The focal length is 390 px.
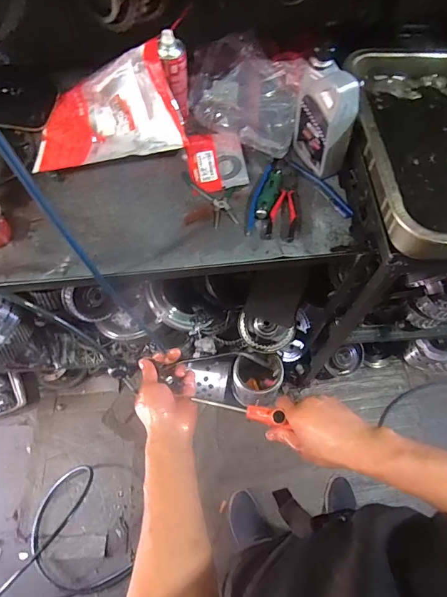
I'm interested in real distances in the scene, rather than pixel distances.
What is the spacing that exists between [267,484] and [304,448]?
0.93 meters

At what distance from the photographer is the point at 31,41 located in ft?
3.24

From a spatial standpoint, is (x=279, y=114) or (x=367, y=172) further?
(x=279, y=114)

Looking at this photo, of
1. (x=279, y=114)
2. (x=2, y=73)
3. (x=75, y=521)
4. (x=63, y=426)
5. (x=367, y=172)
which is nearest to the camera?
(x=367, y=172)

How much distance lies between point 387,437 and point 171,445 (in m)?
0.26

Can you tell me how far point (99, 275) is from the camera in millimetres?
700

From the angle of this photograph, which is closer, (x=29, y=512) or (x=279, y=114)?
(x=279, y=114)

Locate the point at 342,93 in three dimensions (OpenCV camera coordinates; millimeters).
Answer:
(206, -354, 669)

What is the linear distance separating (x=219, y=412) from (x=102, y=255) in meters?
0.79

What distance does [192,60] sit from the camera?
98.3 centimetres

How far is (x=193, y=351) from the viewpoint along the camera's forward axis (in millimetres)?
1165

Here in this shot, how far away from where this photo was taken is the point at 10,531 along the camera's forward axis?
4.151 ft

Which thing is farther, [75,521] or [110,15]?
[75,521]

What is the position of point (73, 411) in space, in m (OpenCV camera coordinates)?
(-0.529, 0.398, 1.402)

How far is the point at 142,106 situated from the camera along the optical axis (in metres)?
0.86

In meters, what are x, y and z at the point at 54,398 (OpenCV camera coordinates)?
(-0.607, 0.357, 1.427)

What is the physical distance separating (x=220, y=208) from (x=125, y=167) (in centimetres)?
22.8

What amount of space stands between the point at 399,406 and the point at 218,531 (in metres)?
0.74

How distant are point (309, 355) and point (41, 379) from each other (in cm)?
97.9

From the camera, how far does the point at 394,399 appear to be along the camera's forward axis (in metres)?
1.39

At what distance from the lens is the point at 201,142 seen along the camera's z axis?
869 mm

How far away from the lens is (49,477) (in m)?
1.33

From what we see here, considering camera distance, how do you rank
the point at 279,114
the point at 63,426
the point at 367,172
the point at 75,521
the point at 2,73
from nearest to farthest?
the point at 367,172
the point at 279,114
the point at 2,73
the point at 75,521
the point at 63,426
